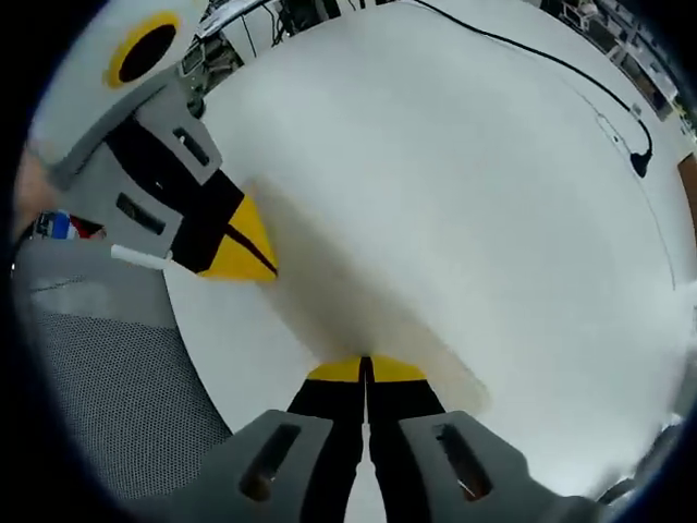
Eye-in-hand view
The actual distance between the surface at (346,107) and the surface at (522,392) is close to 29.7 centimetres.
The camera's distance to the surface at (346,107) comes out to 19.4 centimetres.
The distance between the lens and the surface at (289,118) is 20.7 centimetres.
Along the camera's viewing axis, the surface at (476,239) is 15.0 centimetres out.
